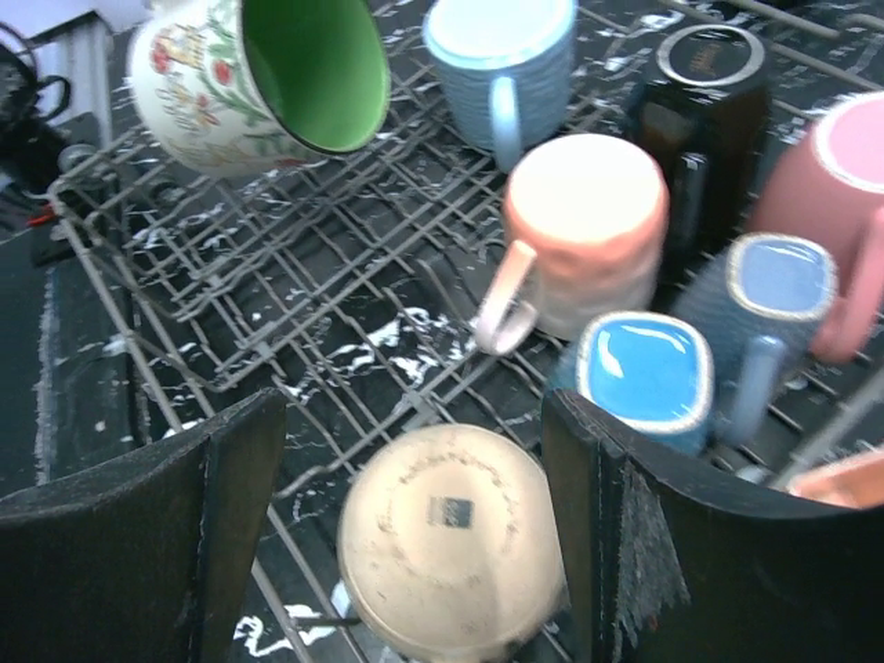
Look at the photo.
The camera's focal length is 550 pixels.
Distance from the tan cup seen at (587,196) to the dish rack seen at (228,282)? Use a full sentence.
The distance of the dish rack seen at (228,282) from the tan cup seen at (587,196) is about 11.4 in.
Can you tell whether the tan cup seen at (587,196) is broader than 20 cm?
No
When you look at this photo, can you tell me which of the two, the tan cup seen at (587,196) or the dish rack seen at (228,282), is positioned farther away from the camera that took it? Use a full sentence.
Of the pair the tan cup seen at (587,196) and the dish rack seen at (228,282), the one farther out is the dish rack.
